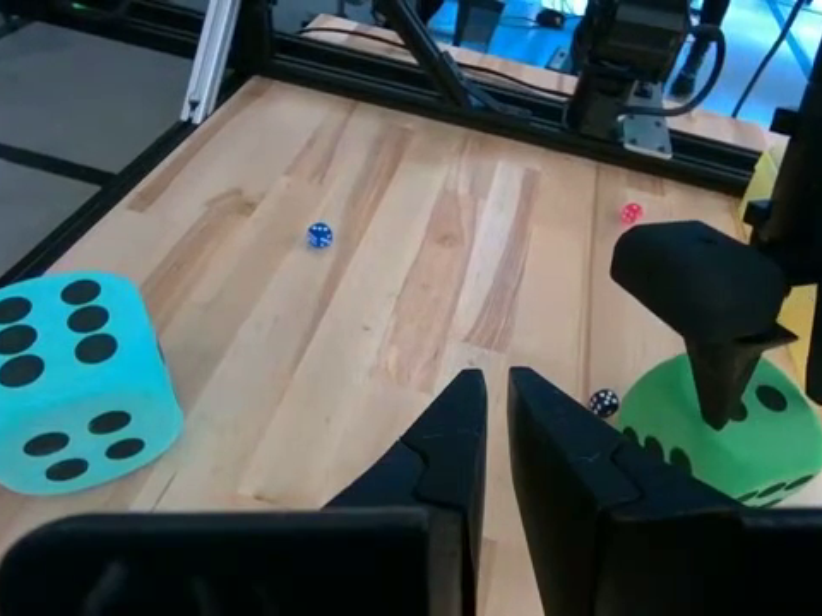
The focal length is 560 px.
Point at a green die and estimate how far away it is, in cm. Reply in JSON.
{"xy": [756, 459], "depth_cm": 26.6}
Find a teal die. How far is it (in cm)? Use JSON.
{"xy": [59, 382], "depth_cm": 23.7}
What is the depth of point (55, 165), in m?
1.698
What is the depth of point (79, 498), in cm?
27.9
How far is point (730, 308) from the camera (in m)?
0.197
